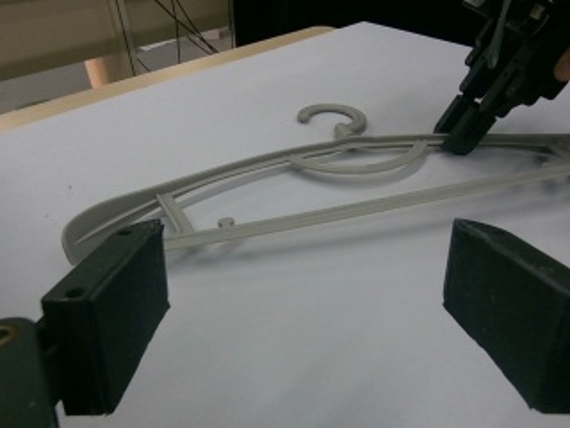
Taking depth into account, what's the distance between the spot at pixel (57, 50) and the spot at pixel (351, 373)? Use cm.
Around 164 cm.
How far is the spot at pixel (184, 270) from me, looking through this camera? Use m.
Roughly 0.23 m from the viewpoint.
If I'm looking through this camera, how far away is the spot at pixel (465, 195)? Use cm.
The camera is 29 cm from the spot at pixel (465, 195).
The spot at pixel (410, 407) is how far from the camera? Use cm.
Somewhere near 17 cm.
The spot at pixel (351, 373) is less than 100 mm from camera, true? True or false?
False
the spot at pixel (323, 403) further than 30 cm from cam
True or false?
False
